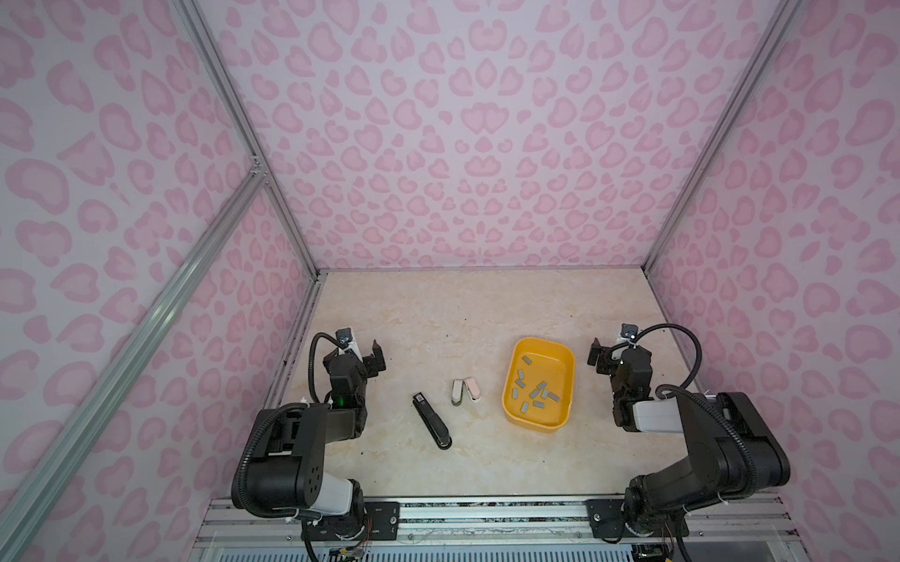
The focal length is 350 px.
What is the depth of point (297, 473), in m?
0.442
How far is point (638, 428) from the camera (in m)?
0.679
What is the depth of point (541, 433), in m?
0.869
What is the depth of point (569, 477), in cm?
80.9
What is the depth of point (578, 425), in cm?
88.4
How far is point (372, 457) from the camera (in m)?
0.839
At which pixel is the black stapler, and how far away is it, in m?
(437, 427), 0.848 m
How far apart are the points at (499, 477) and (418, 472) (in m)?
0.188
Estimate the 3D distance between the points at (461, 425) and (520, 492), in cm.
20.1
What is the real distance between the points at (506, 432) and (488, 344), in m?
0.260
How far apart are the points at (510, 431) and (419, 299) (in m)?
0.508
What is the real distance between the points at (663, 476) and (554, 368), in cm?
40.7
